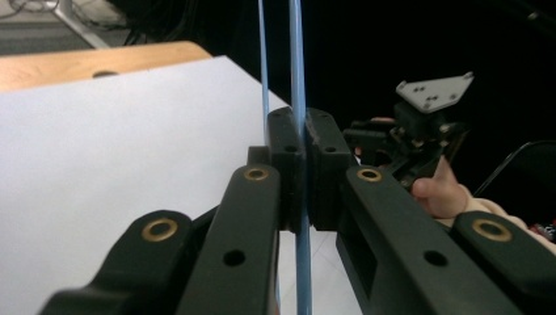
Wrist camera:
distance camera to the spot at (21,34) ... 1.427m
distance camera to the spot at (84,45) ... 1.579m
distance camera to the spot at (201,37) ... 1.574m
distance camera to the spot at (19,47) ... 1.357m
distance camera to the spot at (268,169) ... 0.082m
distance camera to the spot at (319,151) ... 0.087m
